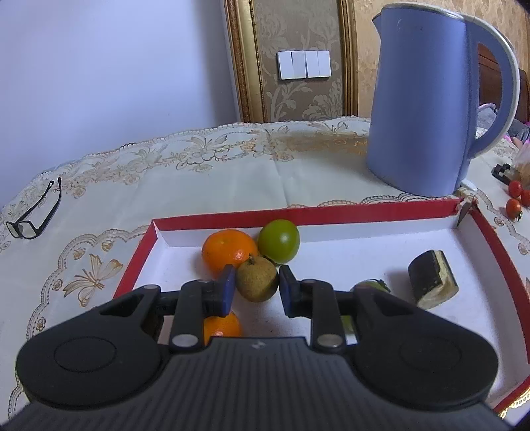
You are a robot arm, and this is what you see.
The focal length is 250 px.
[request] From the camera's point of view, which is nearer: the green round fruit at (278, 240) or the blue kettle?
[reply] the green round fruit
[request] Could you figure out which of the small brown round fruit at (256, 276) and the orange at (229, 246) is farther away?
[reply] the orange
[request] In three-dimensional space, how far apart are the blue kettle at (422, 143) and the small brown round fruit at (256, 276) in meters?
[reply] 0.24 m
